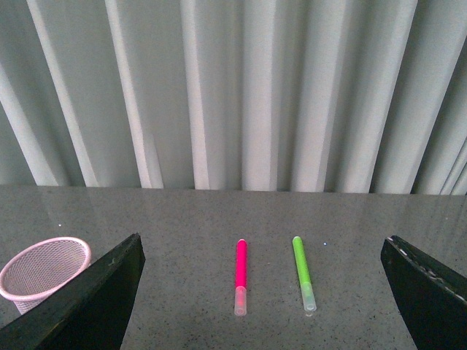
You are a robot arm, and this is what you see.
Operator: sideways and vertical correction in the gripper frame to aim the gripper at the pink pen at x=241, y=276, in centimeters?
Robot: 0.1 cm right, 26.1 cm down.
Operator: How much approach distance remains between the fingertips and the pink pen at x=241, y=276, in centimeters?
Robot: 21.4 cm forward.
